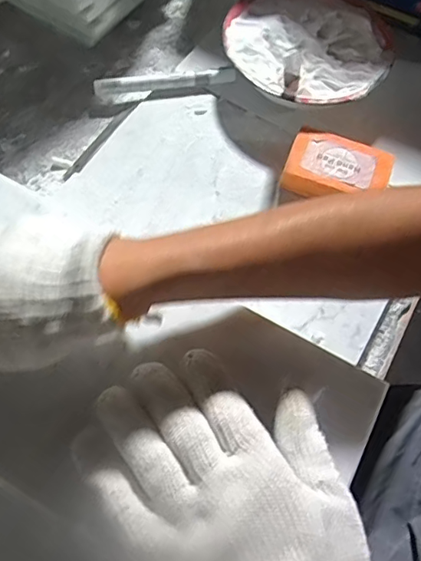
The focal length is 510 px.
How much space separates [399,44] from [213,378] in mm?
489

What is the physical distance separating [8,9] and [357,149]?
432 millimetres

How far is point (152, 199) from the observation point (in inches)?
18.35

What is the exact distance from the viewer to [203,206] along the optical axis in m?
0.464

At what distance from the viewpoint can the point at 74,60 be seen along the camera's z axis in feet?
1.807

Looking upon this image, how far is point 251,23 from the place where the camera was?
49.3 centimetres

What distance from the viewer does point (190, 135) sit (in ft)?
1.629

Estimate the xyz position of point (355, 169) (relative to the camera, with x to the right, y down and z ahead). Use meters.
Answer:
(0.131, -0.100, 0.446)

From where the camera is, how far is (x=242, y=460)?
252mm

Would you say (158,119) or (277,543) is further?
(158,119)

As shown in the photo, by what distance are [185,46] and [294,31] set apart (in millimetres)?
134

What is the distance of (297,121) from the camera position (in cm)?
50.1

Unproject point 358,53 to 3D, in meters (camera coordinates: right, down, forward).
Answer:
(0.146, -0.224, 0.481)

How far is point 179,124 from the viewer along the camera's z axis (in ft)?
1.645

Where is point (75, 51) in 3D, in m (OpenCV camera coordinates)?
(-0.149, -0.253, 0.555)

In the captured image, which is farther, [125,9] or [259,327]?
[125,9]

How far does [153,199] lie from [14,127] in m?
0.168

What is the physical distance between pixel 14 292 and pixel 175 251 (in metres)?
0.079

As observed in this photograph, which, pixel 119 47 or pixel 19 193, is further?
pixel 119 47

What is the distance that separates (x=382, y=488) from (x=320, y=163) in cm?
31.1

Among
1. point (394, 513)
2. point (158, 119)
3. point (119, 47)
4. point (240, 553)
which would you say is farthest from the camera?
point (119, 47)

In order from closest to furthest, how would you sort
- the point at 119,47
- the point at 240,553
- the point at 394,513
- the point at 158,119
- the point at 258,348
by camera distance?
1. the point at 240,553
2. the point at 258,348
3. the point at 394,513
4. the point at 158,119
5. the point at 119,47

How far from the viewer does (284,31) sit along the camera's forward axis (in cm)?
48.7
